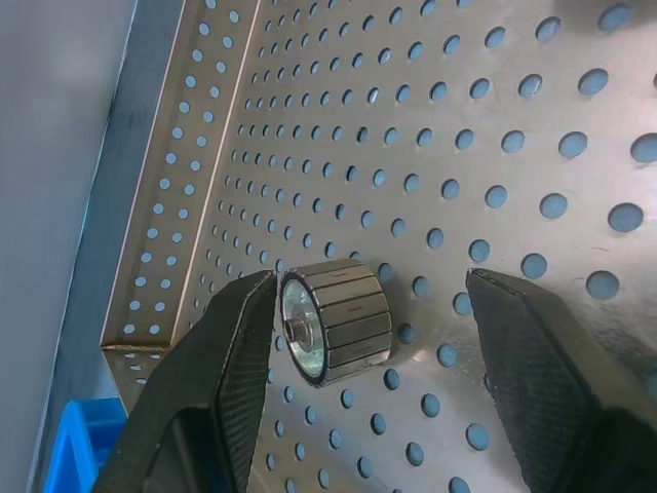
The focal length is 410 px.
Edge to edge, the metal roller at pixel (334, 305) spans 1.2 in.
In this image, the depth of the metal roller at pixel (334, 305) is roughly 4.3 in.
